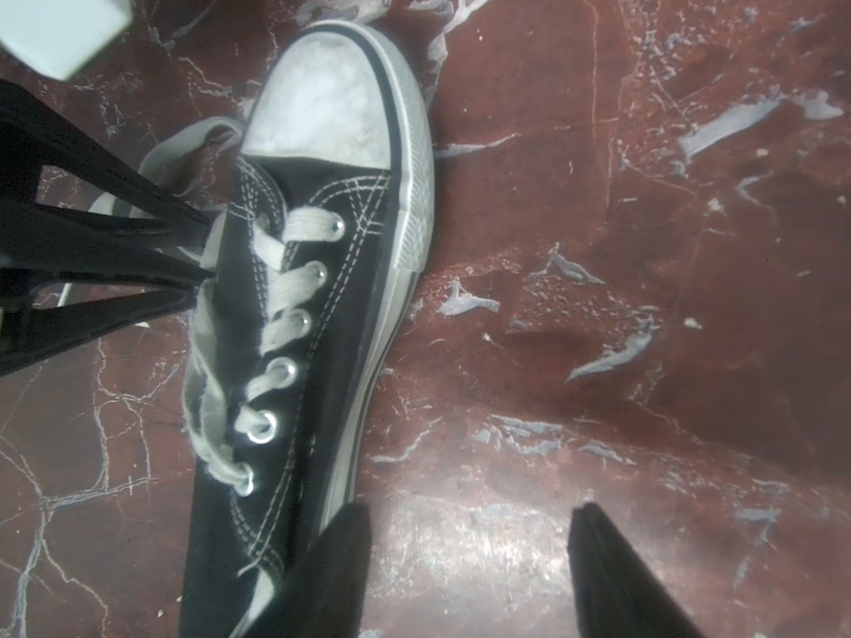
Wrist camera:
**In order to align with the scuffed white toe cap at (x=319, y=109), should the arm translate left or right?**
left

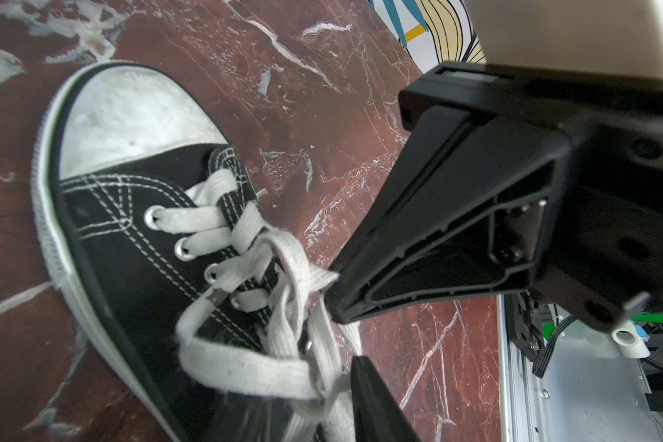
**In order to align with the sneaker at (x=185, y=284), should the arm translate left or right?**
left

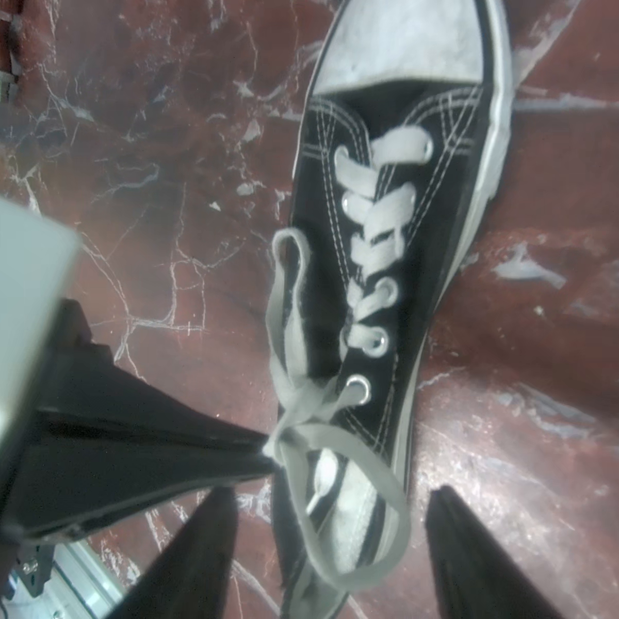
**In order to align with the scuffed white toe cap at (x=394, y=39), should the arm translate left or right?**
right

